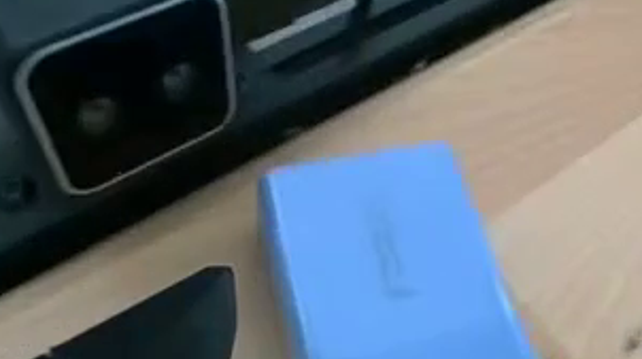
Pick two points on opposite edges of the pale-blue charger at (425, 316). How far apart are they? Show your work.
Physical span ≈ 4.4 cm
Endpoints: (296, 348), (509, 296)
Span in the image = √((509 − 296)² + (348 − 296)²) = 219 px
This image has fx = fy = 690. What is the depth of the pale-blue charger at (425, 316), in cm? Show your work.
Distance = focal length × physical span ÷ span in the image = 690 × 4.4 ÷ 219 = 13.9 cm
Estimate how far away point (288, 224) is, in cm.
14.3
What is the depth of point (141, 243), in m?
0.17
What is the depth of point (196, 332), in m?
0.09
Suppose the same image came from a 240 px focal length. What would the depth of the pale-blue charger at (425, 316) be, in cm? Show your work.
Distance = focal length × physical span ÷ span in the image = 240 × 4.4 ÷ 219 = 4.8 cm
